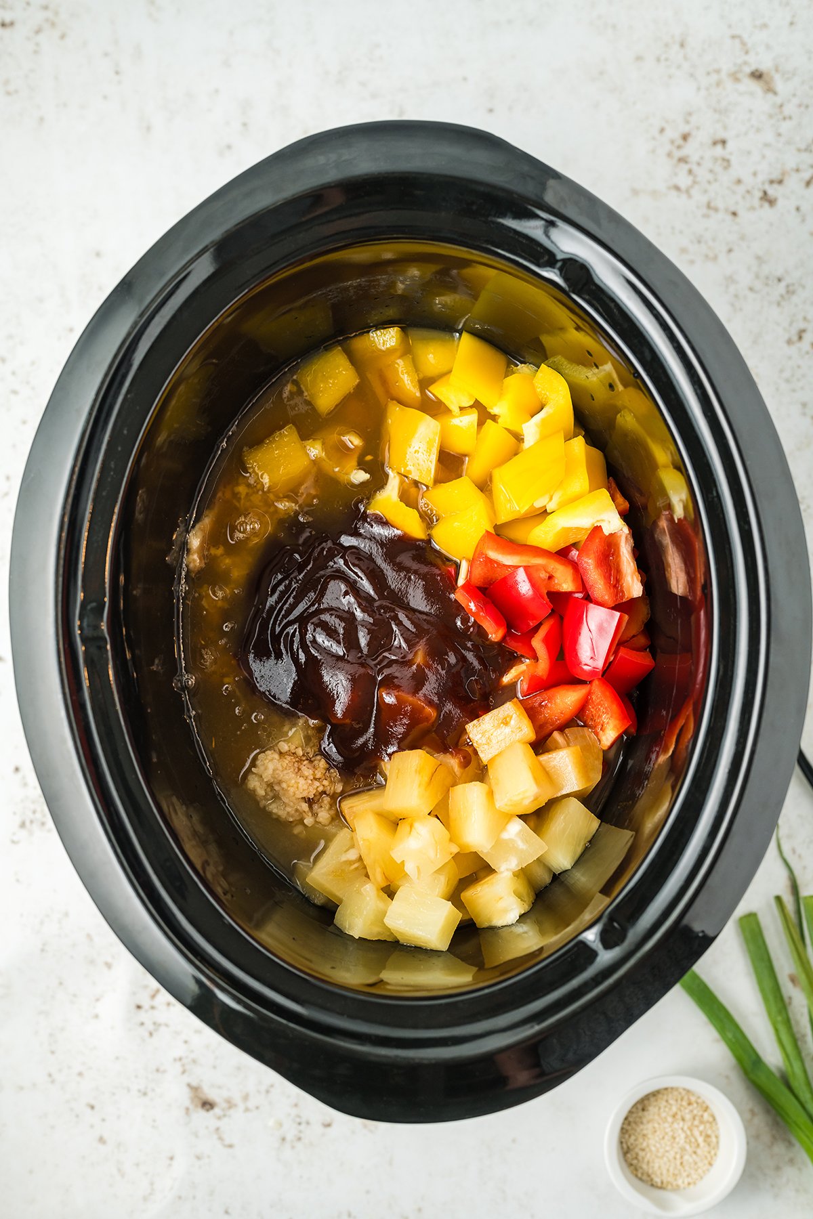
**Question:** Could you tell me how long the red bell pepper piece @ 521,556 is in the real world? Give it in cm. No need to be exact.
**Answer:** About 4 cm.

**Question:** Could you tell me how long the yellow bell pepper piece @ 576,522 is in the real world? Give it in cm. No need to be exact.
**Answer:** About 3 cm.

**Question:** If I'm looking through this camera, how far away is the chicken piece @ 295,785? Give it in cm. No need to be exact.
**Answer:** About 48 cm.

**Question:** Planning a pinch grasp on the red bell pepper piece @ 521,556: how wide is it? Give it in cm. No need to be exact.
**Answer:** About 2 cm.

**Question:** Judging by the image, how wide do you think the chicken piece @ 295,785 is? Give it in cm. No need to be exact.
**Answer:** About 4 cm.

